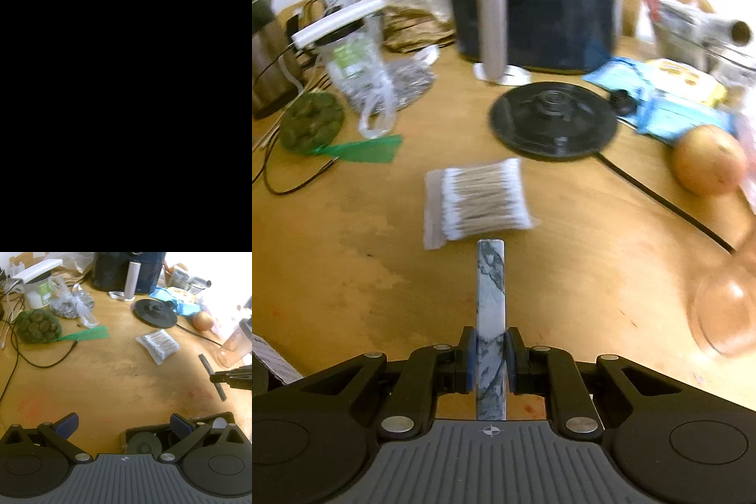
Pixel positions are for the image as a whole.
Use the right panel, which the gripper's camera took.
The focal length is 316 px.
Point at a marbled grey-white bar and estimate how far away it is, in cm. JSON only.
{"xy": [491, 297], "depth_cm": 15.0}
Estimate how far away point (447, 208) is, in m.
0.268
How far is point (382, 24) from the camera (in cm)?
53.2
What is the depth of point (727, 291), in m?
0.176
